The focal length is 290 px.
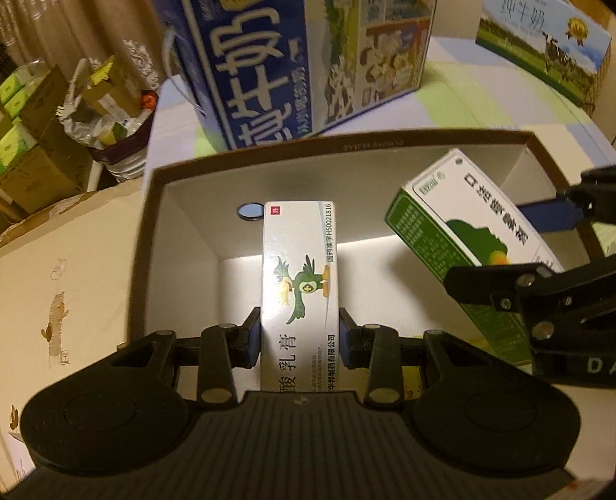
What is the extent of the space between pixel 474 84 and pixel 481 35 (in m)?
0.209

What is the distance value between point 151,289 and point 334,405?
9.9 centimetres

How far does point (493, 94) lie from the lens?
1.050 feet

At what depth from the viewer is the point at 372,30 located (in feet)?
0.679

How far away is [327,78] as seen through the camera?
0.231m

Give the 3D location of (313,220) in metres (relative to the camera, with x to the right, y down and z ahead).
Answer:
(0.006, -0.011, 0.138)

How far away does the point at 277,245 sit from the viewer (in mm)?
134

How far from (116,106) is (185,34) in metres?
0.735

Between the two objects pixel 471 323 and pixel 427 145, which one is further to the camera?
pixel 471 323

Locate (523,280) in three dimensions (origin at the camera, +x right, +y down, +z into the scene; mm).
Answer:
(74, 12, 73)

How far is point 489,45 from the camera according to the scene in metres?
0.383

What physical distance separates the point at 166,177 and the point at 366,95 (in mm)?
238

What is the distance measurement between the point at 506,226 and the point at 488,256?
2.2cm

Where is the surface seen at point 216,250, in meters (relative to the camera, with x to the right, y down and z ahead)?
(-0.065, 0.006, 0.214)

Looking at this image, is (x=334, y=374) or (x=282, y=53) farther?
(x=282, y=53)

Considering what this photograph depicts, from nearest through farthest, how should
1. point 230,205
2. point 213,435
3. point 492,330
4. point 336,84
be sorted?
1. point 213,435
2. point 492,330
3. point 230,205
4. point 336,84

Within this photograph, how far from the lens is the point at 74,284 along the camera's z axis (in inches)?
21.42

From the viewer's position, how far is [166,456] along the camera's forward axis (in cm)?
3.8

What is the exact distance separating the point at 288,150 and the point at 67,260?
2.504ft

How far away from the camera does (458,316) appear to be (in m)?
0.193

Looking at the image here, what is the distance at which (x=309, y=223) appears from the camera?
0.453 ft

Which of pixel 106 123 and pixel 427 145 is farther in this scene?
pixel 106 123

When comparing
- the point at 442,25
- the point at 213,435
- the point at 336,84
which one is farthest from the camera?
the point at 442,25
